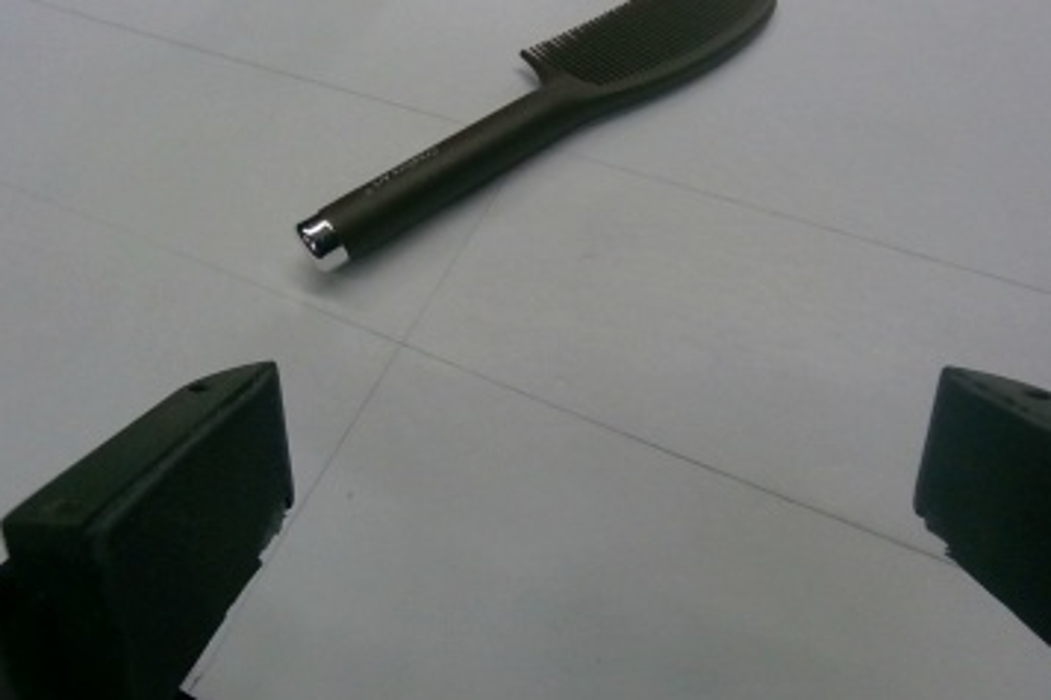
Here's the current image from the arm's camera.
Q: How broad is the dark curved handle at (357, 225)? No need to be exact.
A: That'd be about 0.02 m.
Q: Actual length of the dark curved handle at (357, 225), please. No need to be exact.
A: Around 0.11 m, longest side.
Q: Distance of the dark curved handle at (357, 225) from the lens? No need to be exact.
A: I'd say 0.20 m.
